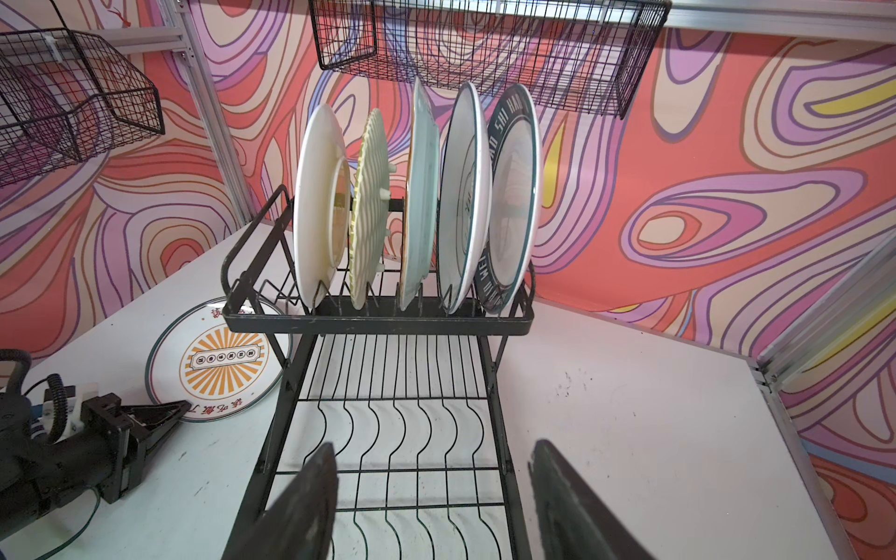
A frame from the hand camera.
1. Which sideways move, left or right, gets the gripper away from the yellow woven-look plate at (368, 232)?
right
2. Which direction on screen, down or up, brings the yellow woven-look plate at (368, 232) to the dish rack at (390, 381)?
down
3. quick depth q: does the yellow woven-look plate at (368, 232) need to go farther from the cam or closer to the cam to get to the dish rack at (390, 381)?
farther
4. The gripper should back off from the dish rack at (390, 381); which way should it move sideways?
right
